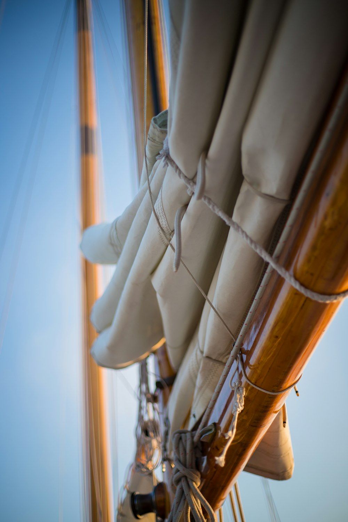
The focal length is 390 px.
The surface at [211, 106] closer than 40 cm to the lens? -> No
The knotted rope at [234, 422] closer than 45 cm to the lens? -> No
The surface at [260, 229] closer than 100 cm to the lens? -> Yes
